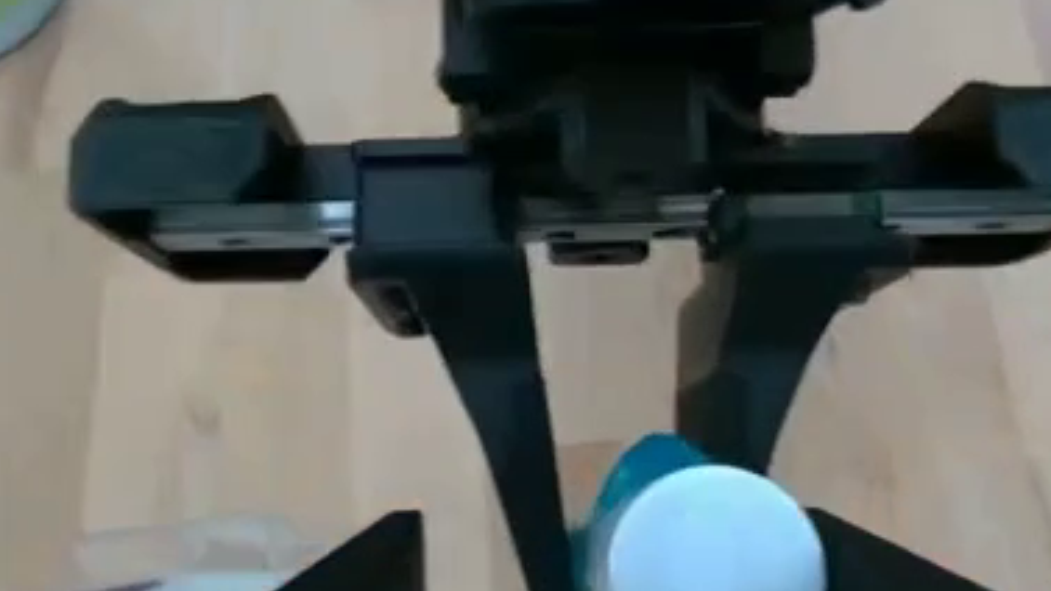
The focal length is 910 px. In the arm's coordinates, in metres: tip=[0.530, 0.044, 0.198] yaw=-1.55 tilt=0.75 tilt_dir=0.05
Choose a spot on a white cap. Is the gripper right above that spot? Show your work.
White cap: pixel (709, 570)
Spot straight below the gripper: (598, 538)
Error right in the image: about 0.010 m
Error up in the image: about -0.007 m
Image right, in the arm's axes = (cos(yaw), sin(yaw)) = (cos(-1.55), sin(-1.55)) = (0.021, -1.000)
Image up, in the arm's axes = (-sin(yaw), cos(yaw)) = (1.000, 0.021)
Move = error right * image right + error up * image up = 0.010 * (0.021, -1.000) + (-0.007) * (1.000, 0.021) = (-0.007, -0.010) m
Target = tip + move = (0.530, 0.044) + (-0.007, -0.010) = (0.523, 0.034) m
Length of the move = sqrt((-0.007)^2 + (-0.010)^2) = 0.012 m
Lined up (within 0.02 m)? 0.012 < 0.02, so yes
